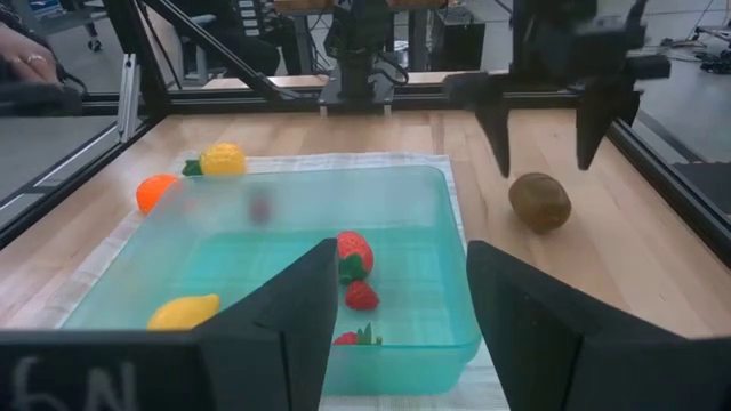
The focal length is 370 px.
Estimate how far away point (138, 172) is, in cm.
51.1
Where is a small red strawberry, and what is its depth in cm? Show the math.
Location: (361, 297)
Edges: (345, 295), (376, 295)
Span in the image = 376 − 345 = 31 px
Physical span ≈ 2.4 cm
Distance = focal length × physical span / span in the image = 370 × 2.4 / 31 = 28.6 cm
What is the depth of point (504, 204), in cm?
40.9
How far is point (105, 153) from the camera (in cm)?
55.7
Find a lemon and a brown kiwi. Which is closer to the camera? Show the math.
Lemon: pixel (222, 159), depth ≈ 44.0 cm
Brown kiwi: pixel (537, 194), depth ≈ 35.2 cm
Depths: 35.2 < 44.0
Closer to the camera: brown kiwi
